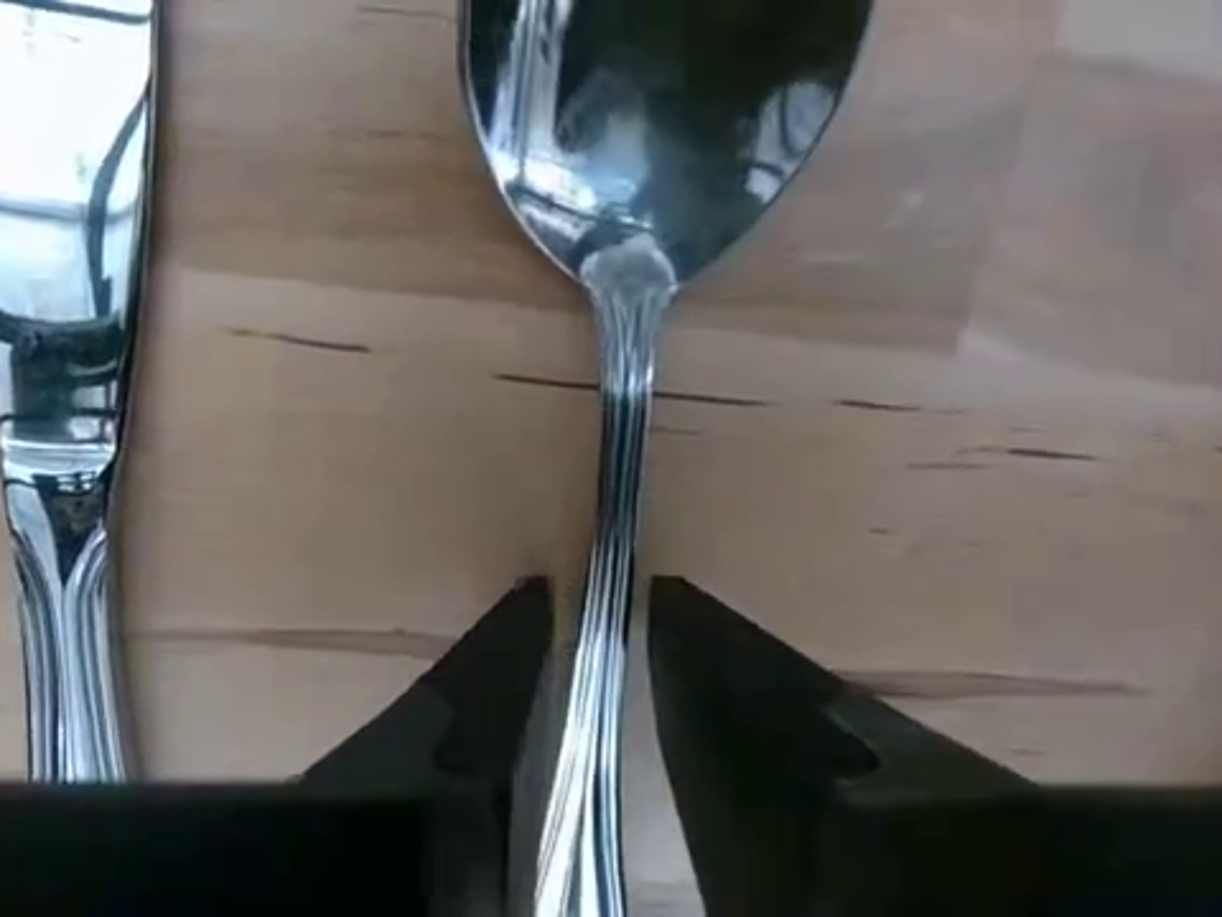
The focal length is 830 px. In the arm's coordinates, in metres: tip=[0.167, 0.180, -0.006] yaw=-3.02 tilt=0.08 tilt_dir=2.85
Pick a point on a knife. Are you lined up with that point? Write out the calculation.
Knife: pixel (44, 306)
Going straight down, the gripper lands at: (600, 606)
Error right in the image ≈ -0.065 m
Error up in the image ≈ 0.040 m
Image right, in the arm's axes = (cos(yaw), sin(yaw)) = (cos(-3.02), sin(-3.02)) = (-0.993, -0.121)
Image up, in the arm's axes = (-sin(yaw), cos(yaw)) = (0.121, -0.993)
Move = error right * image right + error up * image up = -0.065 * (-0.993, -0.121) + 0.040 * (0.121, -0.993) = (0.069, -0.032) m
New position = tip + move = (0.167, 0.180) + (0.069, -0.032) = (0.236, 0.148) m
Length of the move = sqrt(0.069^2 + (-0.032)^2) = 0.076 m
Lined up (within 0.02 m)? 0.076 >= 0.02, so no
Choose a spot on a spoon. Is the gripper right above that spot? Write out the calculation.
Spoon: pixel (655, 105)
Going straight down, the gripper lands at: (600, 606)
Error right in the image ≈ 0.002 m
Error up in the image ≈ 0.061 m
Image right, in the arm's axes = (cos(yaw), sin(yaw)) = (cos(-3.02), sin(-3.02)) = (-0.993, -0.121)
Image up, in the arm's axes = (-sin(yaw), cos(yaw)) = (0.121, -0.993)
Move = error right * image right + error up * image up = 0.002 * (-0.993, -0.121) + 0.061 * (0.121, -0.993) = (0.005, -0.061) m
New position = tip + move = (0.167, 0.180) + (0.005, -0.061) = (0.172, 0.119) m
Length of the move = sqrt(0.005^2 + (-0.061)^2) = 0.061 m
Lined up (within 0.02 m)? 0.061 >= 0.02, so no
